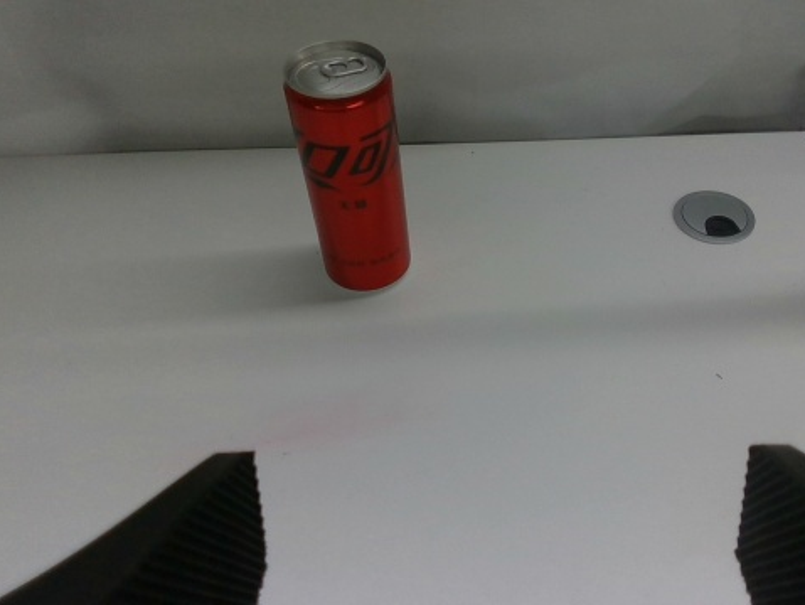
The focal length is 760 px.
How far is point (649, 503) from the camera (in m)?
0.386
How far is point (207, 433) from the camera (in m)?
0.419
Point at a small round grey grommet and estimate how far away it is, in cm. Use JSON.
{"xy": [713, 214], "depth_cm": 54.6}
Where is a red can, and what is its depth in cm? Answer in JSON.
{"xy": [337, 85], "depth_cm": 39.2}
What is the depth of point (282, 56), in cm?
57.7
